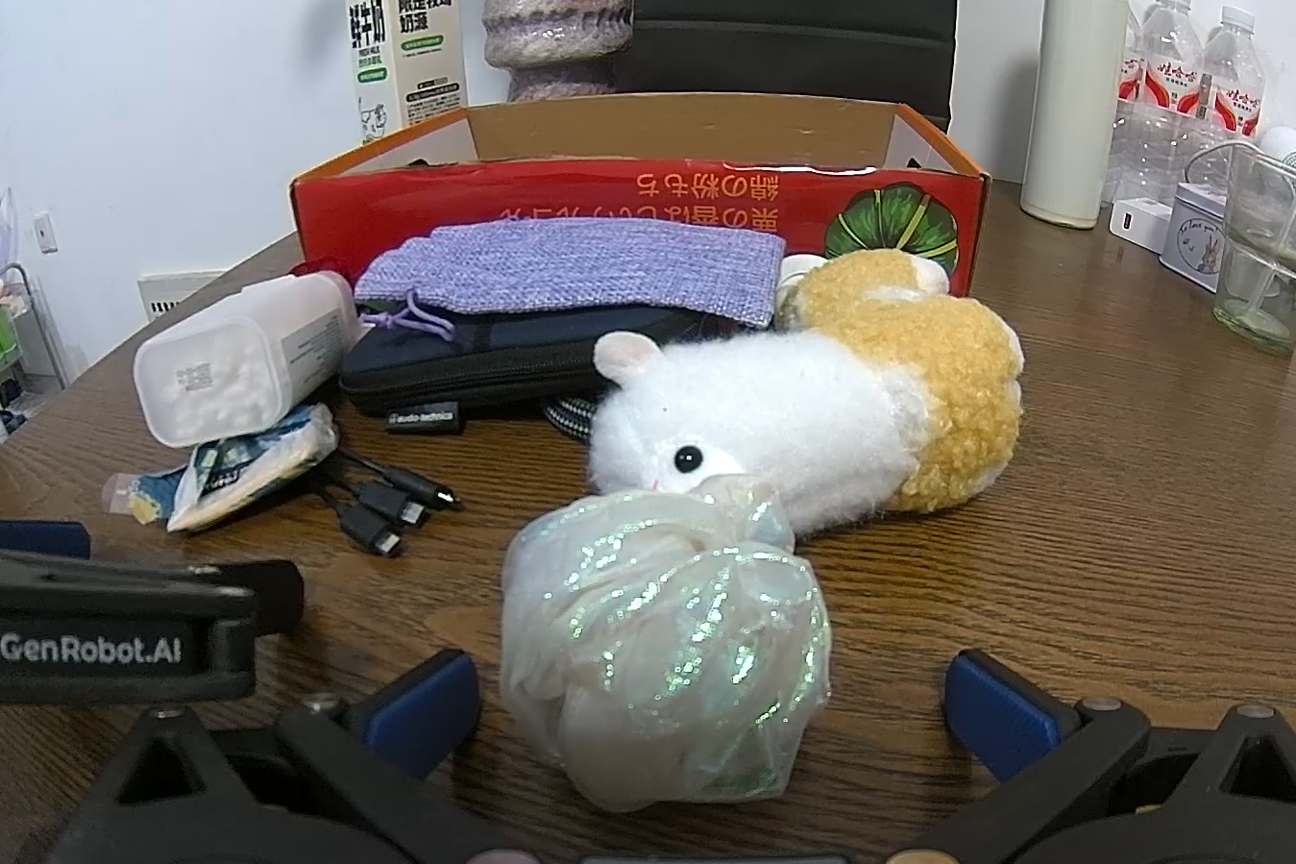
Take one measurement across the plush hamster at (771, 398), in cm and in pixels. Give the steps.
Physical size ~ 11.5 cm
Edge pixels: (594, 418), (1019, 372)
Size in pixels = sqrt((1019 - 594)**2 + (418 - 372)**2) = 427 px
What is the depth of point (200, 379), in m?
0.200
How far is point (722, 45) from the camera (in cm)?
47.4
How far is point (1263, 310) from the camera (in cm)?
31.2
